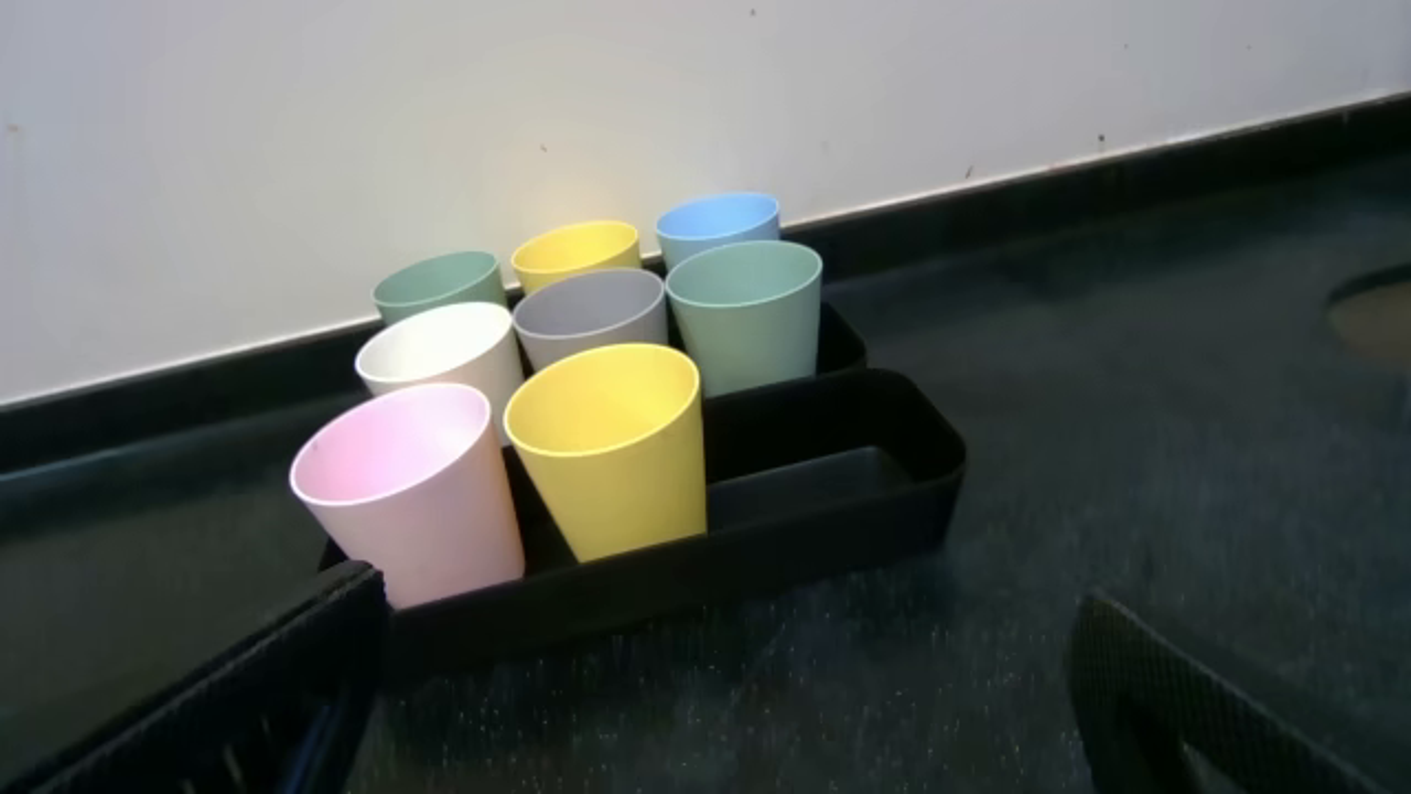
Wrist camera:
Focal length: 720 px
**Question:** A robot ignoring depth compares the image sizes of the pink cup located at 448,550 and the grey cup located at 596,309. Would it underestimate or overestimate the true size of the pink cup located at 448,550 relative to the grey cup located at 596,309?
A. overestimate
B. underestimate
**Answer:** A. overestimate

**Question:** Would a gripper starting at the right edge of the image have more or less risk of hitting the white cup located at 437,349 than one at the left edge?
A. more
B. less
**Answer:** B. less

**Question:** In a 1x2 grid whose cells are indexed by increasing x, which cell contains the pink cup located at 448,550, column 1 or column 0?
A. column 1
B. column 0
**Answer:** B. column 0

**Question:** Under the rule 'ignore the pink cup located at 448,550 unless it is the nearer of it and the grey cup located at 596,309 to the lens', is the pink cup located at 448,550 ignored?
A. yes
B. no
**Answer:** B. no

